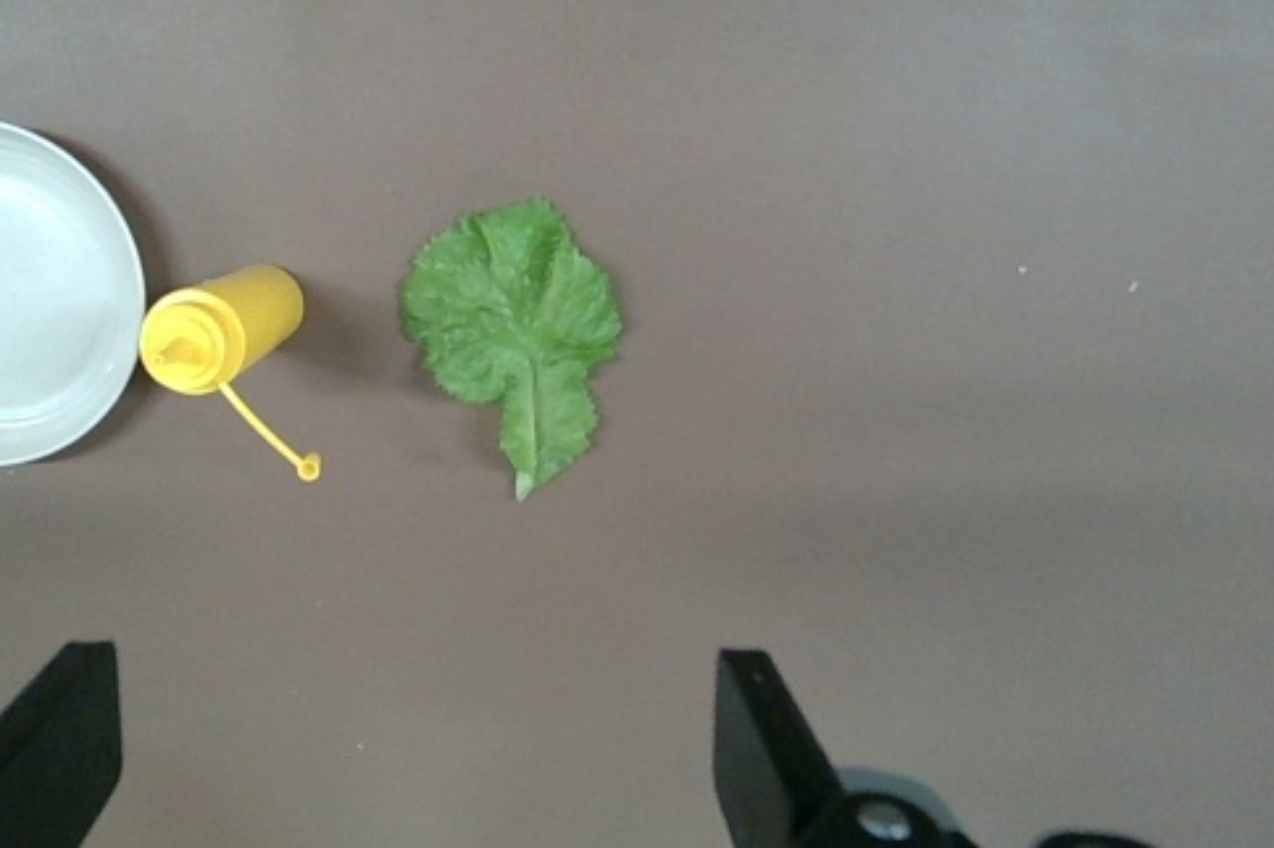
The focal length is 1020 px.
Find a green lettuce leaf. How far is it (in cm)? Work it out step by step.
Position in the image: (506, 309)
Edges: (452, 227), (593, 431)
Apparent size = sqrt((593 - 452)^2 + (431 - 227)^2) = 248 px
Real size: about 14.2 cm
Distance = focal length * real size / apparent size = 1020 * 14.2 / 248 = 58.4 cm
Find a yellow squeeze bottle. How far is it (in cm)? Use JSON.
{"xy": [209, 330], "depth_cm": 44.1}
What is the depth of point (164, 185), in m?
0.583
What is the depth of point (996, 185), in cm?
57.1
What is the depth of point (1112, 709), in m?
0.613
